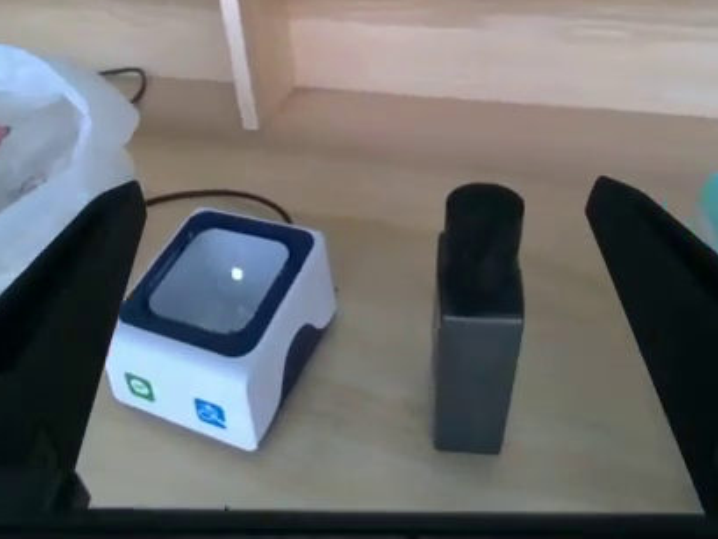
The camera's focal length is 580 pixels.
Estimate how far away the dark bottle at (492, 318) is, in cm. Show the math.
Physical span ≈ 3.0 cm
Edges: (437, 316), (523, 320)
Apparent span = √((523 - 437)² + (320 - 316)²) = 86 px
Distance from the camera = focal length · physical span / apparent span = 580 · 3.0 / 86 = 20.2 cm
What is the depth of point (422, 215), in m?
0.409
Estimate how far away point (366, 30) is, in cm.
53.0
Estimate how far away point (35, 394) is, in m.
0.078
